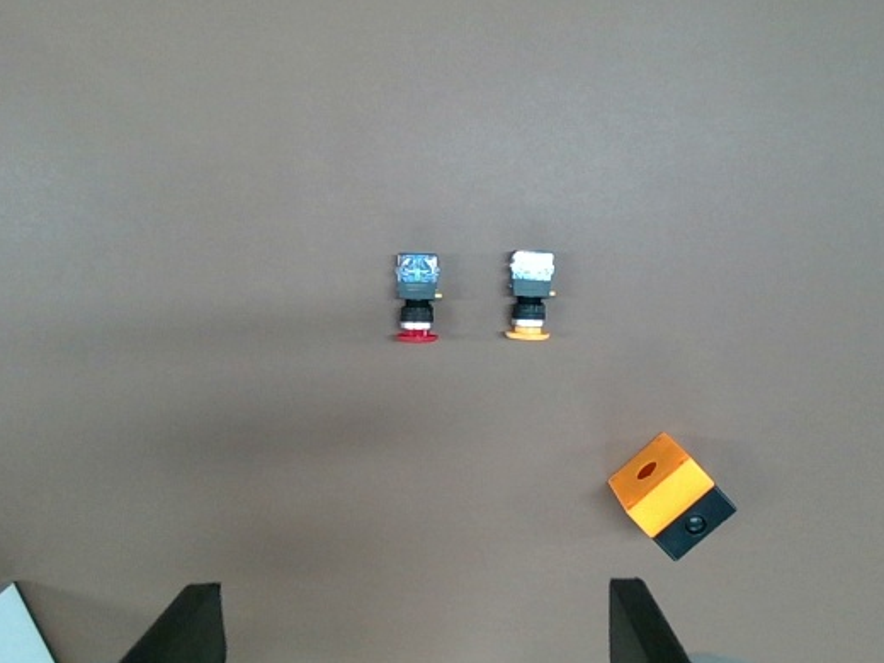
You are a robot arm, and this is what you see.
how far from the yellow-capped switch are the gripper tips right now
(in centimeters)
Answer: 43.3cm.
